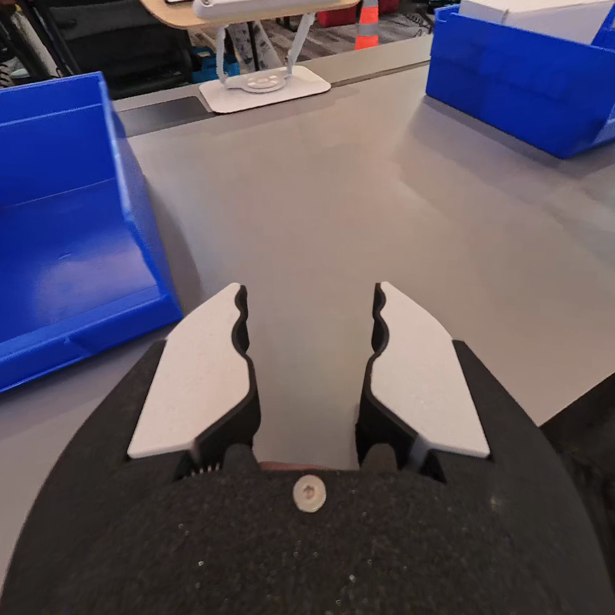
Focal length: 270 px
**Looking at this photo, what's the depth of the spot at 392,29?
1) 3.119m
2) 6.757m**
1

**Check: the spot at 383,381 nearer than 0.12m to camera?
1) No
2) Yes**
2

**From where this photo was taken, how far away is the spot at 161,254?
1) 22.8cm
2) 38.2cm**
1

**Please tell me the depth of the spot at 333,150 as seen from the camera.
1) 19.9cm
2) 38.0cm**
2

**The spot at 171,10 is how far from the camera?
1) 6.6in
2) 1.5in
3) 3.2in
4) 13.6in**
4

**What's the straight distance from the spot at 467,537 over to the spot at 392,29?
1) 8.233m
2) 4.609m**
2

